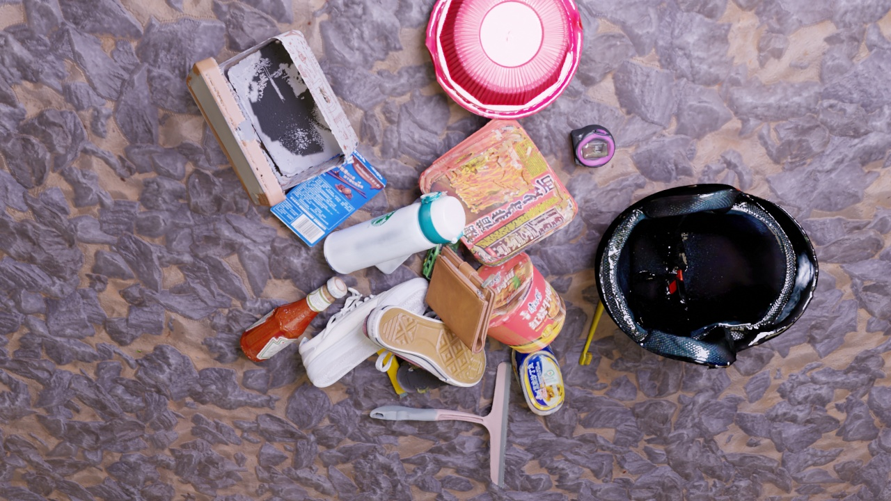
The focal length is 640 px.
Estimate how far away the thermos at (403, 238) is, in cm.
89.2
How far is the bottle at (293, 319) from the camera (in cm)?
102.8
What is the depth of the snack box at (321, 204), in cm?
92.9
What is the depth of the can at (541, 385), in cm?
108.3
